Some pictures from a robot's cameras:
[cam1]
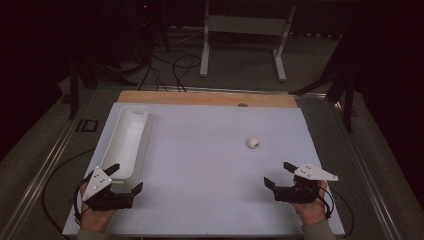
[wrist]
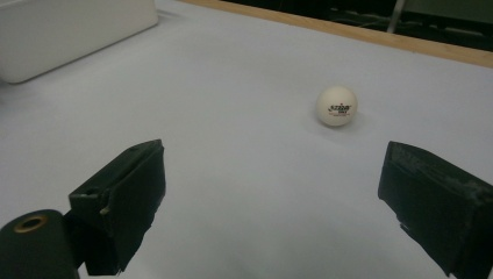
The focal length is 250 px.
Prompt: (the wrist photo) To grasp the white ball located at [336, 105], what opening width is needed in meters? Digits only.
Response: 0.038

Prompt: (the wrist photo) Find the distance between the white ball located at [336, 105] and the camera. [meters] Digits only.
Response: 0.237

